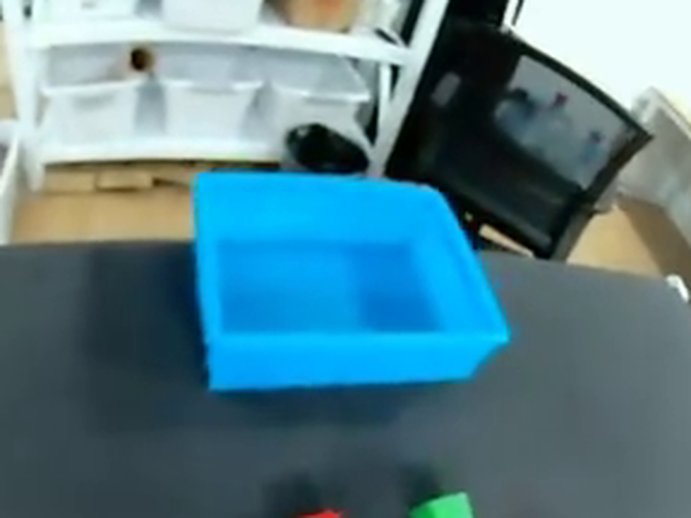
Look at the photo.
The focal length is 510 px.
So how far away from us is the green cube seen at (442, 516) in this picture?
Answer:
0.304 m
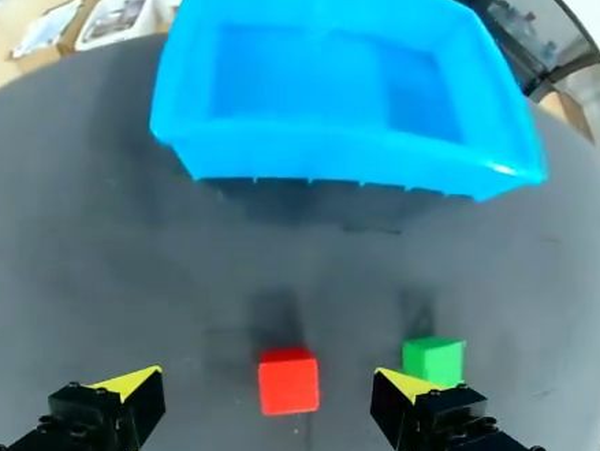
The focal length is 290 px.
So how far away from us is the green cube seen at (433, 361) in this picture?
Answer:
0.144 m
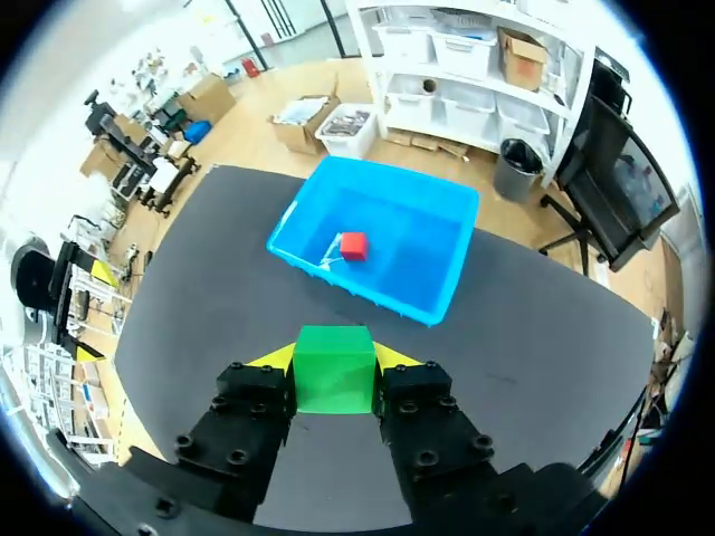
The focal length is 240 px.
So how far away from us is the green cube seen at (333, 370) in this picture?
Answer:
0.092 m
